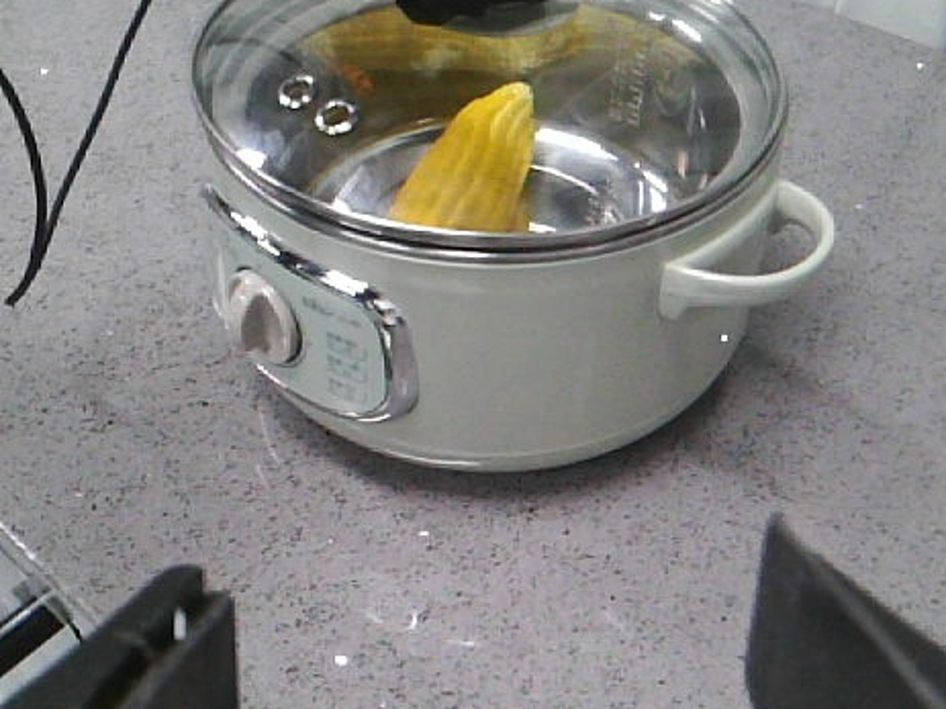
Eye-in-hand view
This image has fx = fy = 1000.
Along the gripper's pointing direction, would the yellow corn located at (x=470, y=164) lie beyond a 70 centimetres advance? No.
